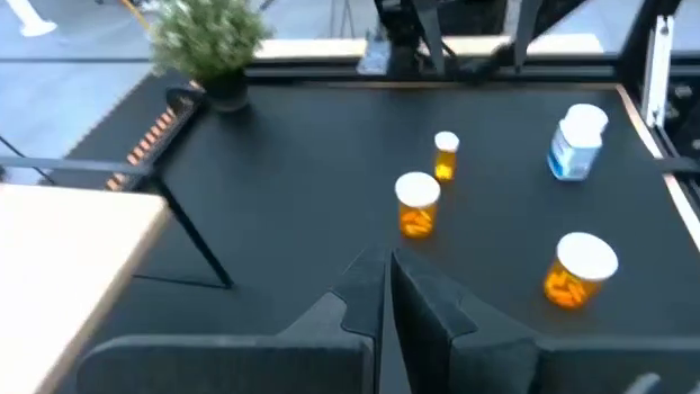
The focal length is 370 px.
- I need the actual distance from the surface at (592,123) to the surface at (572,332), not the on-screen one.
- 0.244 m
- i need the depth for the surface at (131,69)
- 2.669 m
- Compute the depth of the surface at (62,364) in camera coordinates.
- 0.224 m
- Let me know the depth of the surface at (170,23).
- 0.516 m
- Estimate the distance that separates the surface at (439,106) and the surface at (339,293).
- 0.582 m
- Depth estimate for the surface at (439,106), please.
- 0.610 m
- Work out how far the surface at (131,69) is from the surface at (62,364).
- 3.021 m
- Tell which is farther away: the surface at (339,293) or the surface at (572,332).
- the surface at (572,332)
